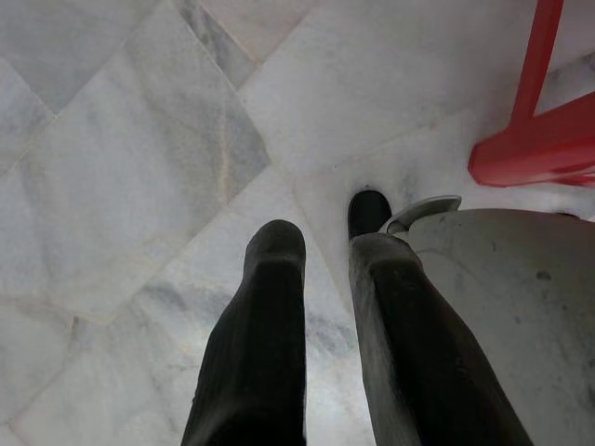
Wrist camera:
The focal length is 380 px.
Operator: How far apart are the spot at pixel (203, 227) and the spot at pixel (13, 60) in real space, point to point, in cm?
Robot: 45.9 cm
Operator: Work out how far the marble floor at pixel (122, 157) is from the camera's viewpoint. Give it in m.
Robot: 0.654 m
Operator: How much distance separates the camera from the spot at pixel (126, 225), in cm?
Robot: 66.4 cm
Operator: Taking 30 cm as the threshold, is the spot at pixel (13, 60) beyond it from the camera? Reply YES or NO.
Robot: YES
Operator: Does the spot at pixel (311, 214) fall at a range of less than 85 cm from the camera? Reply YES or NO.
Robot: YES
